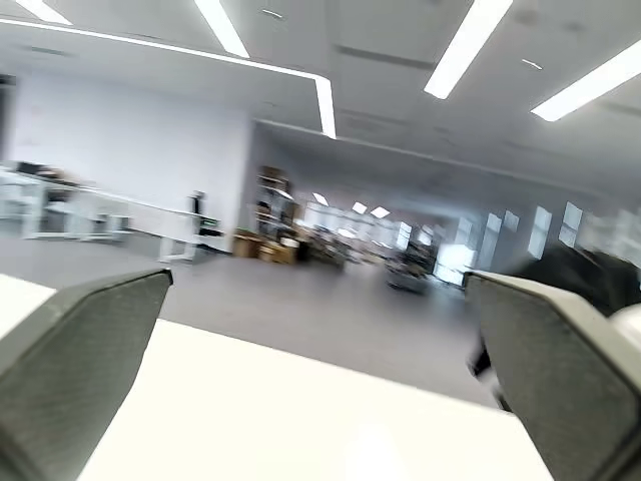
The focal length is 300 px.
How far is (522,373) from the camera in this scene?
0.227 ft

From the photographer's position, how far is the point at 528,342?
0.219 ft

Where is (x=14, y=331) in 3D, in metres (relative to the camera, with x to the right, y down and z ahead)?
(-0.052, 0.013, 0.051)

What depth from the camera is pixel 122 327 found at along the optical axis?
0.071m

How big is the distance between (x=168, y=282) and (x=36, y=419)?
0.160 ft

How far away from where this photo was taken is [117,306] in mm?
68

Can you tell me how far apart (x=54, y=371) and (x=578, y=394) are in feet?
0.301

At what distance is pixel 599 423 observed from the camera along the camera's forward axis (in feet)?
0.163

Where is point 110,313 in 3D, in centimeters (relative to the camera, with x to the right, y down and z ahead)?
(-4.5, 1.2, 6.6)

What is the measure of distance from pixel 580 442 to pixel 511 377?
2.0 centimetres

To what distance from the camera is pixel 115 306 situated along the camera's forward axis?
0.222ft

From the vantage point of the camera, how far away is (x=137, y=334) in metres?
0.077

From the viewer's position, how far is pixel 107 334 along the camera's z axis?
6.5cm

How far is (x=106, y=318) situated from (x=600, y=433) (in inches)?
3.73

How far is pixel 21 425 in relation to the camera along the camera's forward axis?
0.149 feet

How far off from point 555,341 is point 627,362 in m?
0.012

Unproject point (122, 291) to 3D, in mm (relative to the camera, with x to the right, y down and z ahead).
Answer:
(-46, 8, 70)
